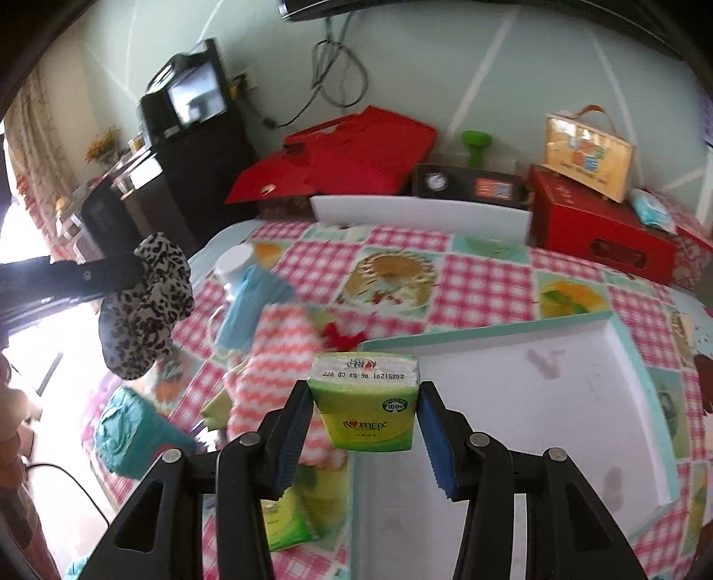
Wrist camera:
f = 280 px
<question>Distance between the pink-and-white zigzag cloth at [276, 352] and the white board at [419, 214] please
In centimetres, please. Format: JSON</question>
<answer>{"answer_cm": 33.4}</answer>
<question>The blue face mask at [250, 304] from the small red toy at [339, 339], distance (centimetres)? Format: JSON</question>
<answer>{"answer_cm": 9.8}</answer>
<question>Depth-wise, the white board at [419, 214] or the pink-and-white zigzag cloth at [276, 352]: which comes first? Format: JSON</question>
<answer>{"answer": "pink-and-white zigzag cloth"}</answer>
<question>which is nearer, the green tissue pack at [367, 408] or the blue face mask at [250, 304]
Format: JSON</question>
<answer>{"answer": "green tissue pack"}</answer>
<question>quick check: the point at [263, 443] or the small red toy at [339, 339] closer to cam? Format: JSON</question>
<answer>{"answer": "point at [263, 443]"}</answer>
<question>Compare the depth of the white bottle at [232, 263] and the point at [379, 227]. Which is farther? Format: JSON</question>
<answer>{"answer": "point at [379, 227]"}</answer>
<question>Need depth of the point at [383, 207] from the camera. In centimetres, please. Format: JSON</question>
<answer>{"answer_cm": 46.3}</answer>
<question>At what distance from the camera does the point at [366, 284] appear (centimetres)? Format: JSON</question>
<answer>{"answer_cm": 35.2}</answer>
